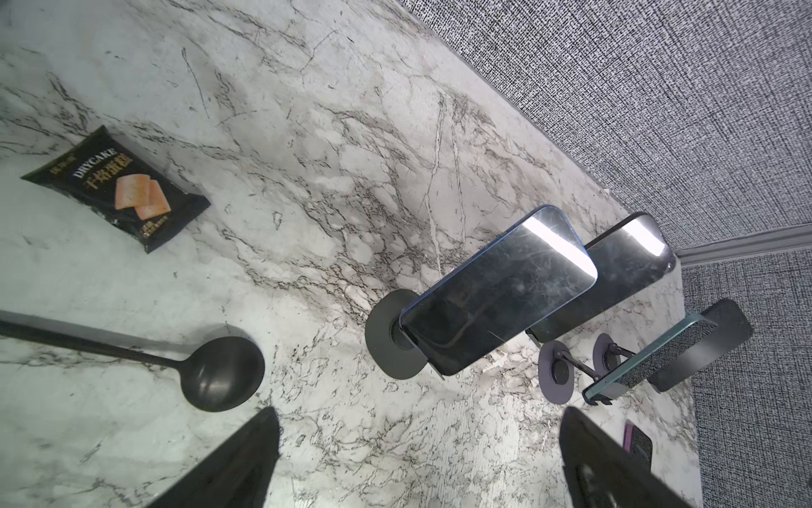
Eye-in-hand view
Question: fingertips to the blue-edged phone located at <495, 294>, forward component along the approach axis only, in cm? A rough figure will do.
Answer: 11 cm.

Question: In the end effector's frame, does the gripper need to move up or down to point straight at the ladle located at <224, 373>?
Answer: Down.

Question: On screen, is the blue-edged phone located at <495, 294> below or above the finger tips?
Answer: Above.

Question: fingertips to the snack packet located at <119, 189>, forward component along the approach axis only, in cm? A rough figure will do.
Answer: 12 cm.

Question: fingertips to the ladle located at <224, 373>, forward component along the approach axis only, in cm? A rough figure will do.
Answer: 8 cm.

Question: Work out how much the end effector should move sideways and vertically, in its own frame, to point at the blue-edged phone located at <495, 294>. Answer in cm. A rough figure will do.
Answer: Right by 6 cm, down by 3 cm.

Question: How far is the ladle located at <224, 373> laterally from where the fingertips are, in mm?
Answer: Left by 133 mm.

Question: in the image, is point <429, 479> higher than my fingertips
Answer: No.

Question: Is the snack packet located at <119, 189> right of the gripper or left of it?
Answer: Left.

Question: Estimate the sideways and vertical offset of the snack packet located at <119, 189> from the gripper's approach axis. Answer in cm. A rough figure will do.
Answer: Left by 19 cm, up by 4 cm.

